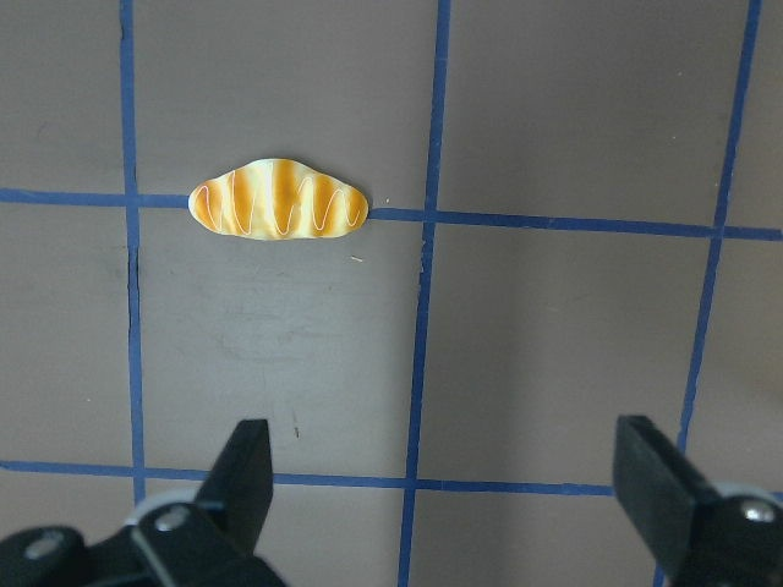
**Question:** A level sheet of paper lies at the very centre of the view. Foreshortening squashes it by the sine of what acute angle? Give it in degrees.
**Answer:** ~78°

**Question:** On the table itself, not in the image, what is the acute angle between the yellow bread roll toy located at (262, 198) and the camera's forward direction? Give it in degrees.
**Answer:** ~89°

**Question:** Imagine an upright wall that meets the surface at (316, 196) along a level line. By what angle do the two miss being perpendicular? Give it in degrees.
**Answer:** ~18°

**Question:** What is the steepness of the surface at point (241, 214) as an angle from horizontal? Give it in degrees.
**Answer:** ~6°

